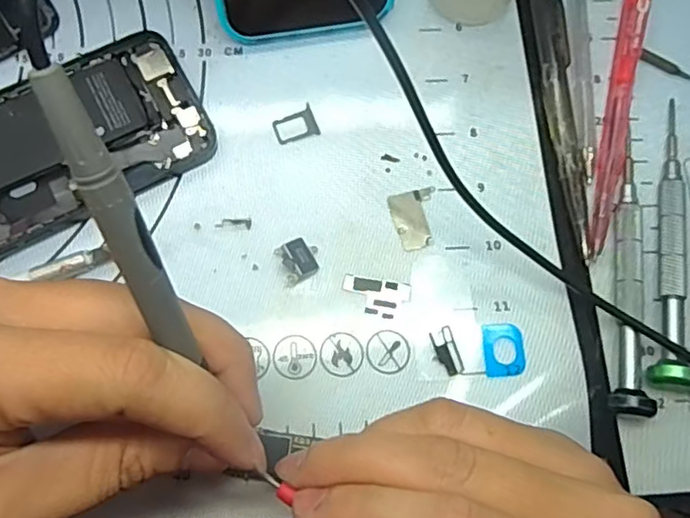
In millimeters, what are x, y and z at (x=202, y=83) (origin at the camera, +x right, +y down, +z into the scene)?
(-61, -75, 259)

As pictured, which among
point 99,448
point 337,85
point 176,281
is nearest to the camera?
point 99,448

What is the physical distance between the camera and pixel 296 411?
23.2 centimetres

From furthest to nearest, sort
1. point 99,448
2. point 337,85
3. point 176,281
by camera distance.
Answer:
point 337,85 → point 176,281 → point 99,448

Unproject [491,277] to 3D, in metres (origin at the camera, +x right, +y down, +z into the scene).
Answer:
(0.059, 0.008, 0.251)

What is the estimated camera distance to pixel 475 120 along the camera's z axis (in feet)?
0.88

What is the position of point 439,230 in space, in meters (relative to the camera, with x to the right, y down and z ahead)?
(0.038, -0.012, 0.254)

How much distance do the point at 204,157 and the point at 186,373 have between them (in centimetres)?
12.3

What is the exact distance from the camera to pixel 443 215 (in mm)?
256

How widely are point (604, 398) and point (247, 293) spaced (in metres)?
0.14

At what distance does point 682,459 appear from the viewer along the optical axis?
9.42 inches

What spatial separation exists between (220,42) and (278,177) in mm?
68

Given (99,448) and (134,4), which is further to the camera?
(134,4)

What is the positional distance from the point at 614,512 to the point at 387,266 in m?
0.12

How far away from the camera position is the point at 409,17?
27.7 centimetres

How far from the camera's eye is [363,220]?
0.831ft

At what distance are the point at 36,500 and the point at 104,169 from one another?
0.09m

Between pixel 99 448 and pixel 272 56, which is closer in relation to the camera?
pixel 99 448

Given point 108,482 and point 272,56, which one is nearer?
point 108,482

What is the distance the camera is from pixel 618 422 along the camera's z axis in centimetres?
24.1

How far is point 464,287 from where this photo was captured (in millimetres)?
249

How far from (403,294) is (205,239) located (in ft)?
0.27

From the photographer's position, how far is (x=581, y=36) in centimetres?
27.9
